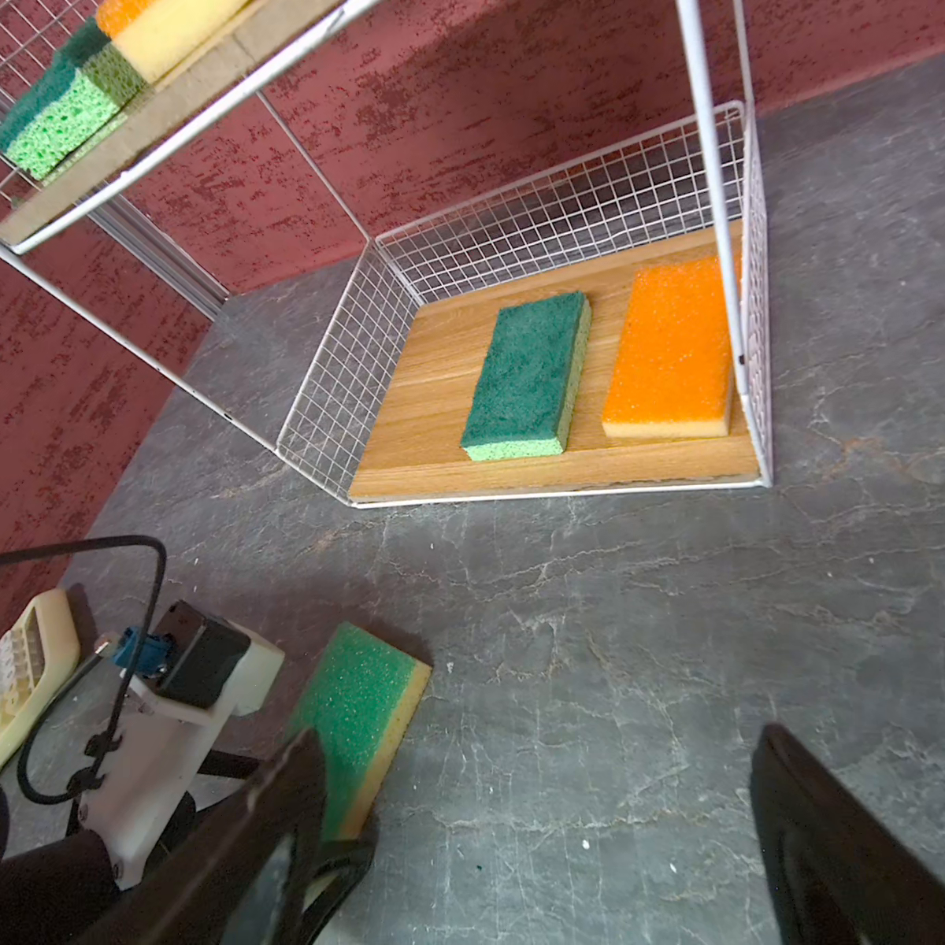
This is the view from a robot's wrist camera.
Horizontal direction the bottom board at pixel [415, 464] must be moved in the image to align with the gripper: right.
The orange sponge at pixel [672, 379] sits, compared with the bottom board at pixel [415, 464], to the right in the photo.
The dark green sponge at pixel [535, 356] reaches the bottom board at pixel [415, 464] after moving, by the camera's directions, 87mm left, 68mm down and 30mm forward.
